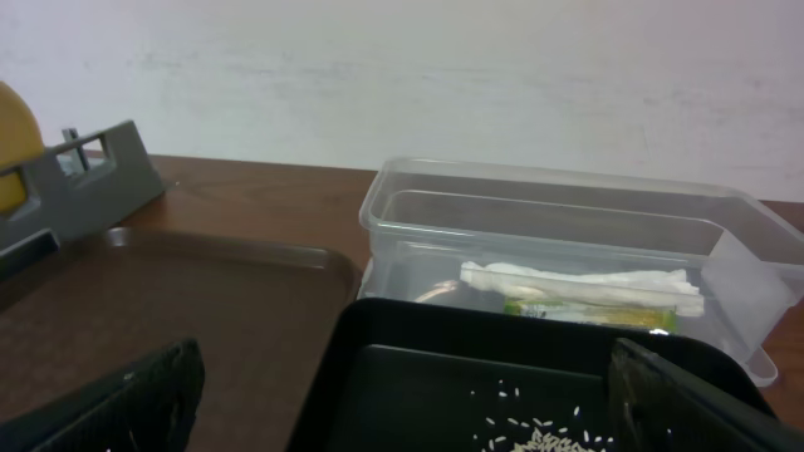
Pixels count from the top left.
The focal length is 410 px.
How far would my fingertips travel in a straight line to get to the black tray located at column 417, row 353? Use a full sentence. Measured from the fingertips, the black tray located at column 417, row 353 is 23 centimetres away.
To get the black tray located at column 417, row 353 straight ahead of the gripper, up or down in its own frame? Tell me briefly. You'd move down.
